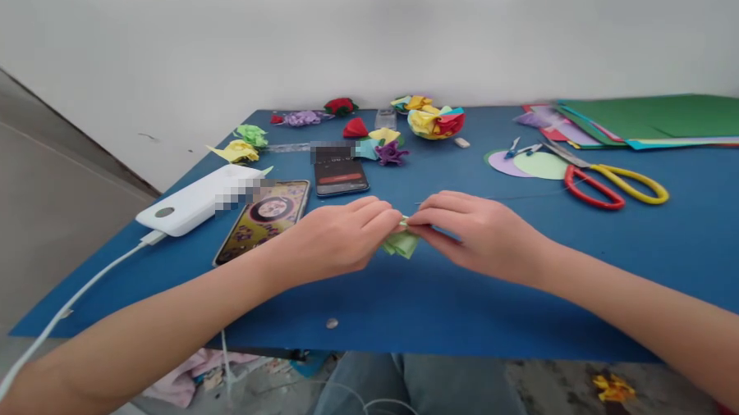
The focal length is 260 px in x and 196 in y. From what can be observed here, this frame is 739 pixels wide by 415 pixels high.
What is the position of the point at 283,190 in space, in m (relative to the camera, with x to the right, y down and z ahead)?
(-0.120, -0.034, 0.368)

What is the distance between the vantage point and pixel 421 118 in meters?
0.412

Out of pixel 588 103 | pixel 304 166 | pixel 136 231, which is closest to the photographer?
pixel 136 231

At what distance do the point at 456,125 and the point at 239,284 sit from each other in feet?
1.346

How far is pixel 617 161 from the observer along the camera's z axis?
37.9 cm

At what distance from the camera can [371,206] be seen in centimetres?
21.4

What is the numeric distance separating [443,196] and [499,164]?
241 millimetres

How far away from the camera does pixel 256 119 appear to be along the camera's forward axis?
1.952ft

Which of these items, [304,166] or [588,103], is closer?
[304,166]

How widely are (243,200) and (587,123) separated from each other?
628 millimetres

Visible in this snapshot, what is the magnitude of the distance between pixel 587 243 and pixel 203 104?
2.819 ft

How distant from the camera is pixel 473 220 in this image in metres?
0.185

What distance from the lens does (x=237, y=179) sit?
14.55 inches

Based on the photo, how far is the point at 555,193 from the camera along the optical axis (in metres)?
0.339

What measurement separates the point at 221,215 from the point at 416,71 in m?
0.602

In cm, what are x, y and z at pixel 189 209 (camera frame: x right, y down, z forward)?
(-21.9, 0.2, 33.0)

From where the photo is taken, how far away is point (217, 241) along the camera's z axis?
0.310m

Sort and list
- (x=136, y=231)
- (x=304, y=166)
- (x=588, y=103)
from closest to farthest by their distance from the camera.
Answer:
(x=136, y=231), (x=304, y=166), (x=588, y=103)

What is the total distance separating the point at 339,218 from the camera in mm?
204

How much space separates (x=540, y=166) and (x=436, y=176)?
16.4 cm

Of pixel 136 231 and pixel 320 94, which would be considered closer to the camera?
pixel 136 231

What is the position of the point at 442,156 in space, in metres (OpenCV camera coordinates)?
(0.124, -0.118, 0.428)
